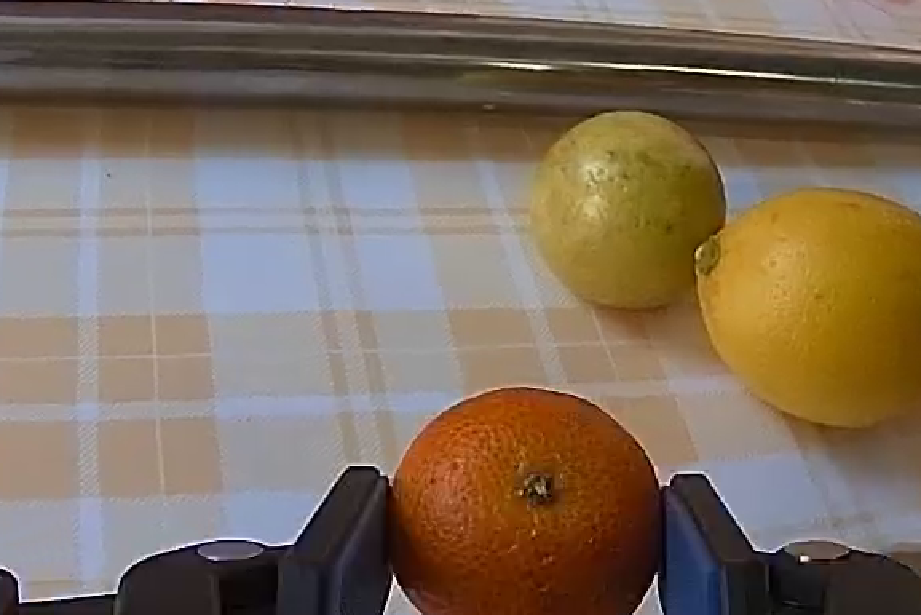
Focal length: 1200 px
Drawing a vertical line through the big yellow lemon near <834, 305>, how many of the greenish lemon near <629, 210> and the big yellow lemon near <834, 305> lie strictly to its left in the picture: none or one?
one
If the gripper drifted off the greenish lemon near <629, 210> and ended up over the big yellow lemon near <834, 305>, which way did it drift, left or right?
right
